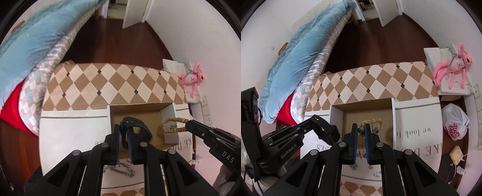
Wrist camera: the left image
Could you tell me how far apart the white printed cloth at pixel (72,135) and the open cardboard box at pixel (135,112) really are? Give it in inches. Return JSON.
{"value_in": 8.0}

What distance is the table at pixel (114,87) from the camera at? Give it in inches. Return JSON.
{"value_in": 11.8}

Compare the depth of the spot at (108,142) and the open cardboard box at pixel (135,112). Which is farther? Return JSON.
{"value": "open cardboard box at pixel (135,112)"}

